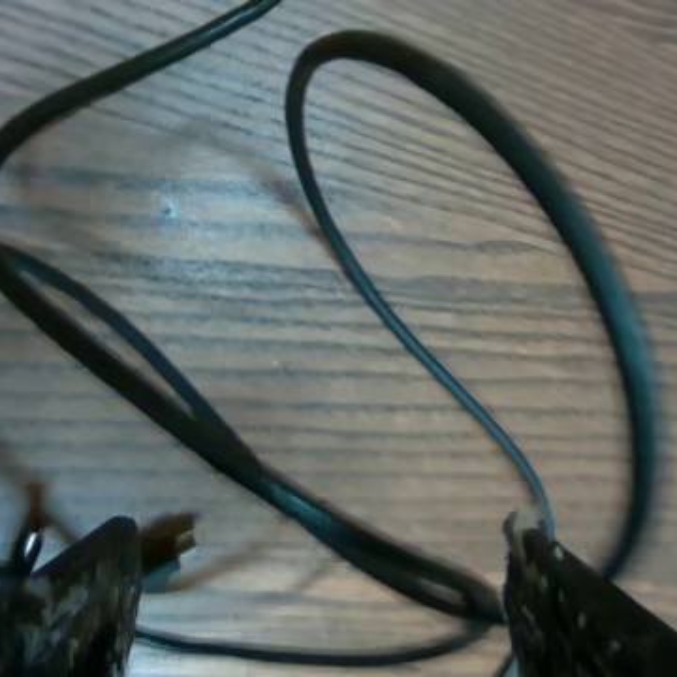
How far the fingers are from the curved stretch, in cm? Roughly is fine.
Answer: roughly 14 centimetres
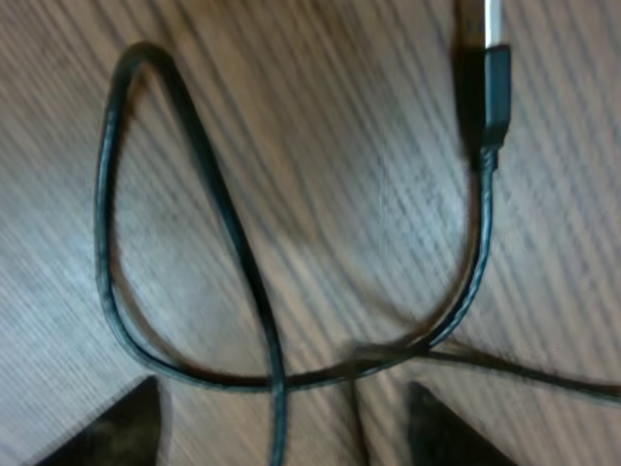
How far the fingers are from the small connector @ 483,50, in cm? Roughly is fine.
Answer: roughly 10 centimetres
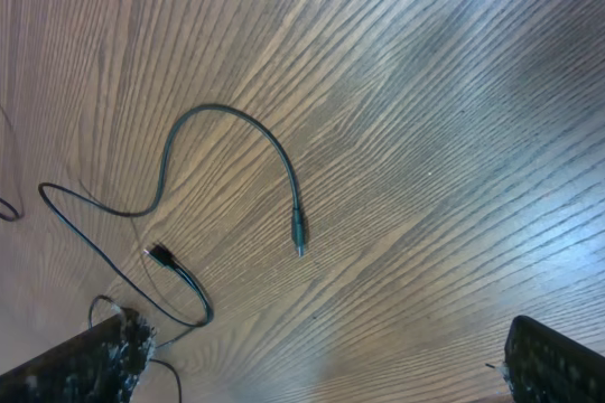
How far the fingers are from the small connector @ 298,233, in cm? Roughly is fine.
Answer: roughly 23 centimetres
